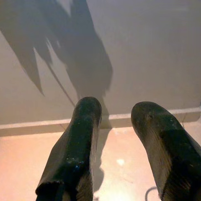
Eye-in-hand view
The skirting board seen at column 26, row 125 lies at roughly 32.7 inches from the camera.
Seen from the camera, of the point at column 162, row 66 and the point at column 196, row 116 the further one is the point at column 196, row 116.
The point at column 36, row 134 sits 33.1 inches from the camera.
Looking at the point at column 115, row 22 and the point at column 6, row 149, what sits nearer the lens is the point at column 115, row 22.
